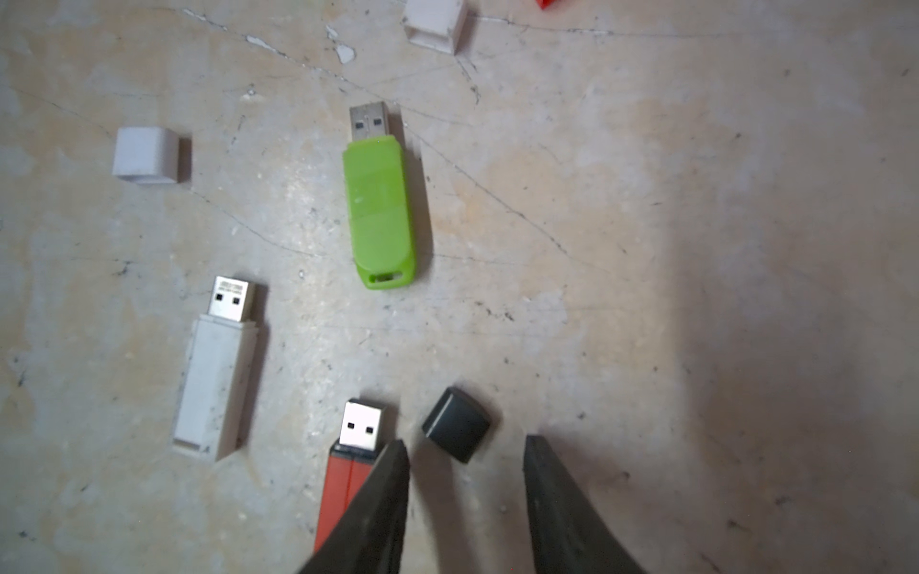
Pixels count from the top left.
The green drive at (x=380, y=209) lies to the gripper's left.
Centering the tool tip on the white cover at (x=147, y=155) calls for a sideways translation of 107 millimetres to the left.
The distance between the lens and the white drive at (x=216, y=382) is 102 millimetres.
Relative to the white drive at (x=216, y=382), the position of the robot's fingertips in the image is lower.
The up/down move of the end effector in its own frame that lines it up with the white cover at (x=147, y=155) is 75 millimetres up.
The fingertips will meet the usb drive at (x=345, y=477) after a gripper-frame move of 36 millimetres to the left, 5 millimetres down and 0 millimetres back.
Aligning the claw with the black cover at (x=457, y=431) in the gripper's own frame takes 2 millimetres to the left and 6 millimetres up.
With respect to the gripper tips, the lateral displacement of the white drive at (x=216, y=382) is 79 millimetres to the left.
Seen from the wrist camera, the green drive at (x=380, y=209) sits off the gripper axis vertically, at 62 millimetres up.
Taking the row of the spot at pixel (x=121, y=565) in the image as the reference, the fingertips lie above it.
